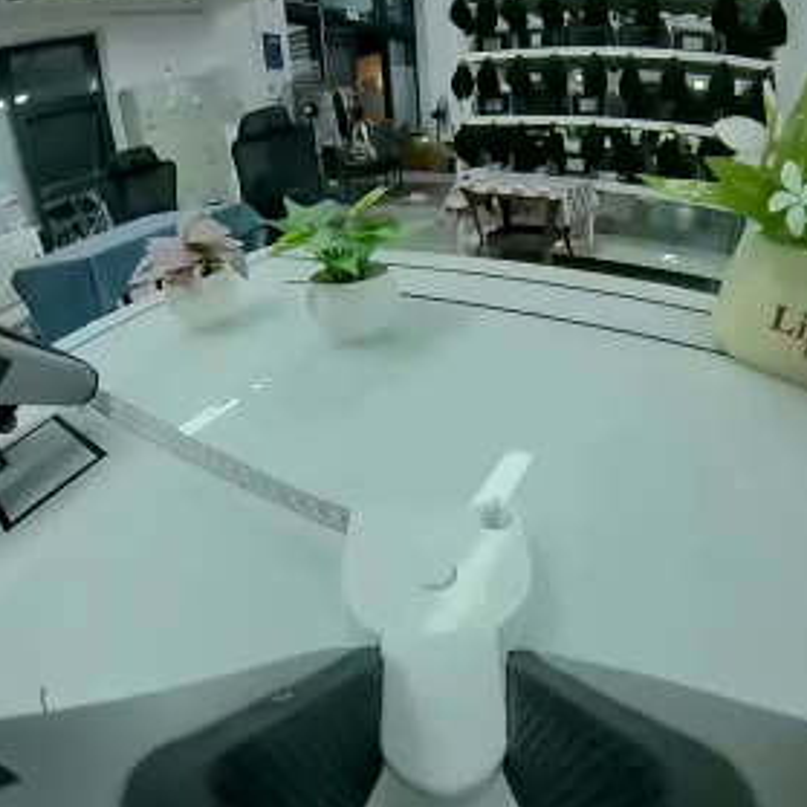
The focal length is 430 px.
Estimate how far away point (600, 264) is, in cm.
298.1
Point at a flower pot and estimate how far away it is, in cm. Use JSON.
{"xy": [351, 310], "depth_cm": 26.3}
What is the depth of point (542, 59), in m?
2.149
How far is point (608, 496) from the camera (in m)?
0.170
